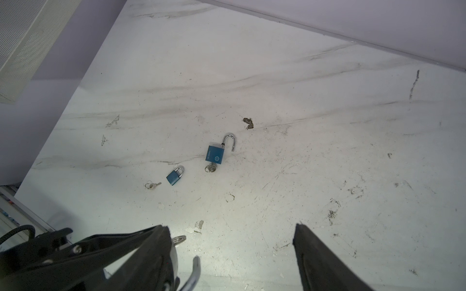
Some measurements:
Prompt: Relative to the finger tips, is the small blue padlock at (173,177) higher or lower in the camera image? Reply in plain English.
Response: In the camera image, the small blue padlock at (173,177) appears higher than the finger tips.

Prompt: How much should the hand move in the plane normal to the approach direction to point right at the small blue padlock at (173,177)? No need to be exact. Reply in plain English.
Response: The alignment correction needed for the small blue padlock at (173,177) in gripper coordinates is 13 centimeters to the left and 16 centimeters down.

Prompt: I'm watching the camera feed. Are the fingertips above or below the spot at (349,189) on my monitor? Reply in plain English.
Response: The fingertips appear below the spot at (349,189) in the camera image.

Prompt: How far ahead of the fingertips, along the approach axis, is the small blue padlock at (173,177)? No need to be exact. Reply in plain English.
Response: Along the tool axis, the small blue padlock at (173,177) sits beyond the tool tip by 25 centimeters.

